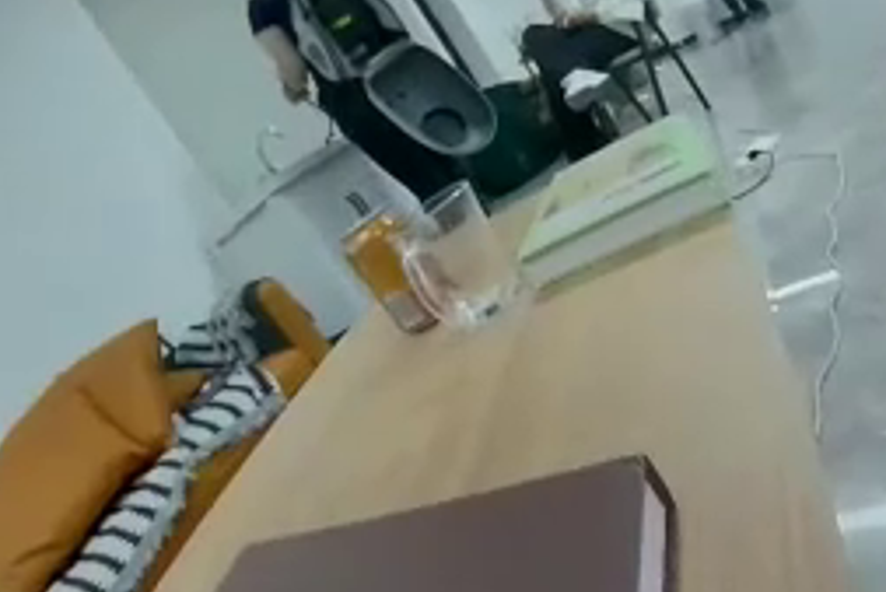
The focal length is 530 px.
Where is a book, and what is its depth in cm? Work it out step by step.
Pixel: (660, 176)
Endpoints: (523, 242), (720, 150)
Apparent size = sqrt((720 - 523)**2 + (242 - 150)**2) = 217 px
True size ~ 17.1 cm
Distance = focal length * true size / apparent size = 530 * 17.1 / 217 = 41.8 cm
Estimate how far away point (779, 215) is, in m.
1.265
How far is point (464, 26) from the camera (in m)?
4.419
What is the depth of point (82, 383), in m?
1.190
